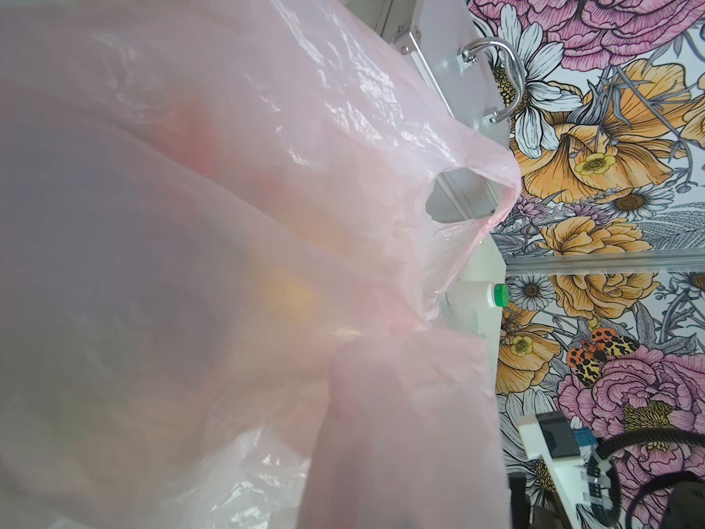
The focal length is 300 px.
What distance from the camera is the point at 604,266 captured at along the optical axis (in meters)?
0.83

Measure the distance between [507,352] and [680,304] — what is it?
415 mm

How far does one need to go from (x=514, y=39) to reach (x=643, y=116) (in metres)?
0.28

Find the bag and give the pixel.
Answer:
(221,229)

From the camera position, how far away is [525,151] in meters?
0.64

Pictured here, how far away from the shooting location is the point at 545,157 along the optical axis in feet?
2.07

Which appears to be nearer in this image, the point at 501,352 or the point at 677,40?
the point at 677,40

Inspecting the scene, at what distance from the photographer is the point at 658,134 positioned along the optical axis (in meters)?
0.53

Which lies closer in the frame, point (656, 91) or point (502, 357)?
point (656, 91)

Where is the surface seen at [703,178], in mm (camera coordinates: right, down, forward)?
(704, -161, 566)

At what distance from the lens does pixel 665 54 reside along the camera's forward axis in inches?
16.78

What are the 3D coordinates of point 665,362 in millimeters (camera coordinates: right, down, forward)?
(740, 215, 679)

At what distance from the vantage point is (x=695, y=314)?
0.69m

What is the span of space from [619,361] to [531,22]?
2.480ft

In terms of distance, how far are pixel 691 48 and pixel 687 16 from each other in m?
0.05

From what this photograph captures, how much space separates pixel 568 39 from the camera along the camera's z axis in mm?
446

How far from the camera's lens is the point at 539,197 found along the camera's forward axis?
0.73 meters

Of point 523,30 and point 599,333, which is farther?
point 599,333
